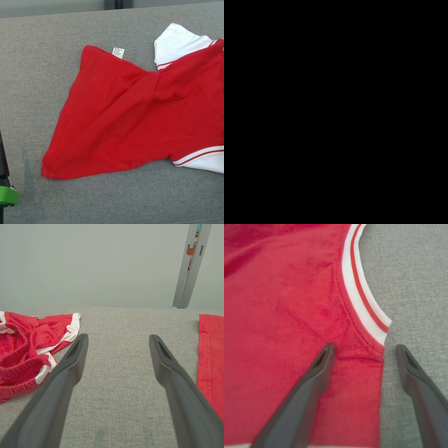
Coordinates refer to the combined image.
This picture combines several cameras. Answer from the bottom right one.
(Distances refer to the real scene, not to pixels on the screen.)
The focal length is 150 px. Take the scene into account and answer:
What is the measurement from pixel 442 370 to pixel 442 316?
0.039 metres

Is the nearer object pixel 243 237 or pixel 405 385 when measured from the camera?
pixel 405 385

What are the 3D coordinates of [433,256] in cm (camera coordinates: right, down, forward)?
(8.9, -7.3, 12.8)

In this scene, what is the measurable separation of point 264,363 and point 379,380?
0.070 m

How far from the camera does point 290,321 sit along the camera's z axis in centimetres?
11.0

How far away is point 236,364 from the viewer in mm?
101

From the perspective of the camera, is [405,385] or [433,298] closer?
[405,385]

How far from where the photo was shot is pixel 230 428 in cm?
8.7

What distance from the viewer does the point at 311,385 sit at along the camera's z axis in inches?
2.93

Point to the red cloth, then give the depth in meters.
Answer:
[253, 317], 0.113 meters

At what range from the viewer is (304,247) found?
13.8 cm

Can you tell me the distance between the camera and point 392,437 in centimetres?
7.5

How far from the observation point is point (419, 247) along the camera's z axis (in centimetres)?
13.5

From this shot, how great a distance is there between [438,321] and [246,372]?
0.418 ft

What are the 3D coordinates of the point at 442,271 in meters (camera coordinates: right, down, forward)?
(0.091, -0.055, 0.118)

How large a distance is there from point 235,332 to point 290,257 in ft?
0.237

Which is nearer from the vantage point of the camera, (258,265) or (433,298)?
(433,298)

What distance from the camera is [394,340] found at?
9.6 centimetres
